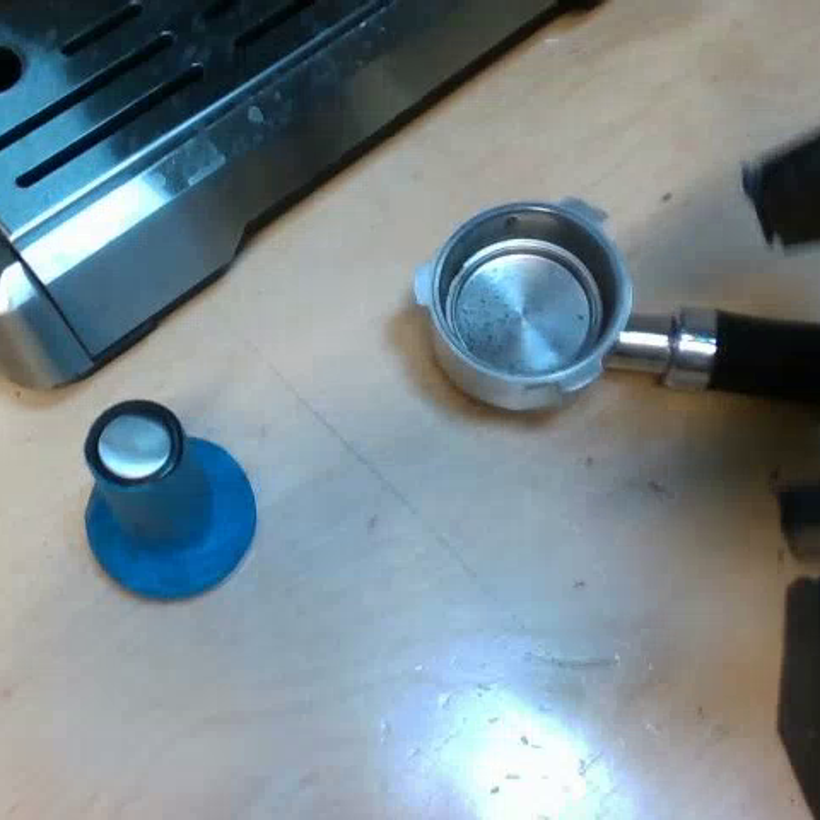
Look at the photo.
Imagine sliding the dark handle near [774, 359] to where the blue tamper near [171, 513] is: how far left/right, up/down and forward/back does it go, by the camera's axes? In centimeters, please. No need to be exact.
Left 18 cm, down 4 cm, back 4 cm

Is the blue tamper more than 3 cm in width?
Yes

